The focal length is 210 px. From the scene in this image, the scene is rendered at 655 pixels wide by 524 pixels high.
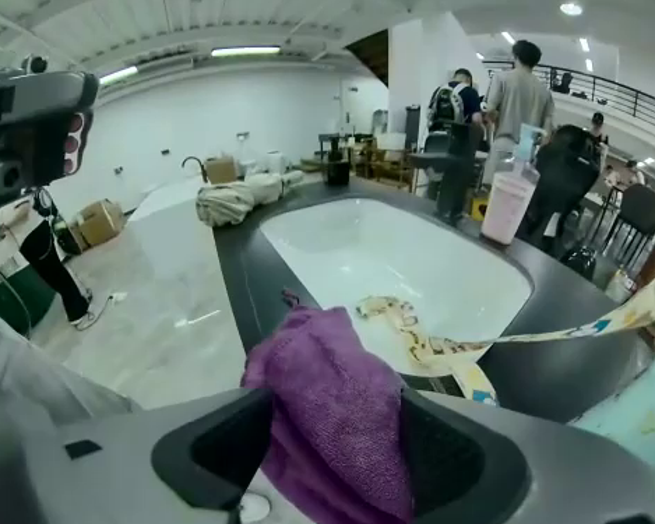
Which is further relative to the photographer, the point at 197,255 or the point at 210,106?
the point at 210,106

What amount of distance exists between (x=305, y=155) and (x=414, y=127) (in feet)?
10.696

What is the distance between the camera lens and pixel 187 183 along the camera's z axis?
219.5 cm

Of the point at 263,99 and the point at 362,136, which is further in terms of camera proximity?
the point at 263,99

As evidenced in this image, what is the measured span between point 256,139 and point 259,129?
23.9 centimetres

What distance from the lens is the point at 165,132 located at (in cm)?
356.5

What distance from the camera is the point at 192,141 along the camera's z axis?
396.5 centimetres

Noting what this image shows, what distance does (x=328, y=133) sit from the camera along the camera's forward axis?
5.393 m

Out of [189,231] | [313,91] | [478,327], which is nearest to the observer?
[478,327]

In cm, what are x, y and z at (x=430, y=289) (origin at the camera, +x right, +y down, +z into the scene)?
(13.1, 3.4, 25.1)

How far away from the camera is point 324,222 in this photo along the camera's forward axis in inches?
16.74

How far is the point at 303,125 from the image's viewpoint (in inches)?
196.83

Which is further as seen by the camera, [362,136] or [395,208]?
[362,136]

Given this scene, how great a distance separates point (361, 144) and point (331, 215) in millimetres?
3036

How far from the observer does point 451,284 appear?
0.255 metres

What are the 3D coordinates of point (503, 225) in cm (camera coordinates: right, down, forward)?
(29.0, -6.8, 29.3)

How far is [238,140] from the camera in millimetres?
4479

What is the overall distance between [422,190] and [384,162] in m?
0.975

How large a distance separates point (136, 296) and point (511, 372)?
7.581 ft

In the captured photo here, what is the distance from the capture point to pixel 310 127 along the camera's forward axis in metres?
5.120

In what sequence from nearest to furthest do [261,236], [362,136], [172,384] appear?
[261,236], [172,384], [362,136]

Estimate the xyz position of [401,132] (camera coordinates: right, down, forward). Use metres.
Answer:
(1.208, -2.182, 3.197)

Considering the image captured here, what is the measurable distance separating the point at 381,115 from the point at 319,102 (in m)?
1.747
